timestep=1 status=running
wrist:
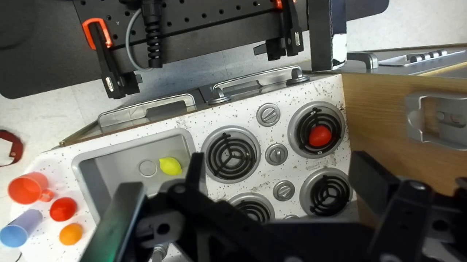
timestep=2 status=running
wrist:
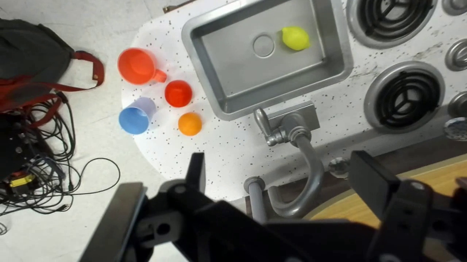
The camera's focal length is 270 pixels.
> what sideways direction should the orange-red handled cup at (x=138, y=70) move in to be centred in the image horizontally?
right
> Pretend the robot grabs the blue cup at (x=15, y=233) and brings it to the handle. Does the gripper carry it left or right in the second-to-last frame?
right
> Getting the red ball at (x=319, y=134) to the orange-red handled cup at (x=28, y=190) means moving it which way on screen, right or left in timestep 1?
left
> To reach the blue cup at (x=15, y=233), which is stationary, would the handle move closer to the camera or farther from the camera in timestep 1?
closer
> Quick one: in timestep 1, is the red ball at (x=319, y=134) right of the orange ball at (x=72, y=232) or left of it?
right
